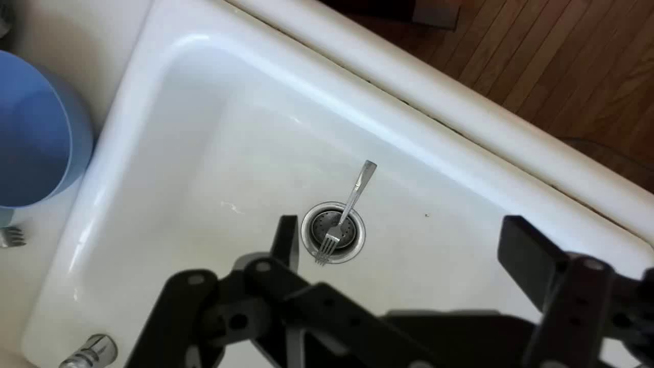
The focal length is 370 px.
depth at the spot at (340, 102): 407 mm
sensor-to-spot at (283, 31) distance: 414 mm
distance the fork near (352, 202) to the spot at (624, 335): 517 mm
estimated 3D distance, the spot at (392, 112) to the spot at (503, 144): 121 mm
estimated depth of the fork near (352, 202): 628 mm
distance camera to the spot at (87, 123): 427 mm
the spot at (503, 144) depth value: 394 mm
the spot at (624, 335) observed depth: 114 mm
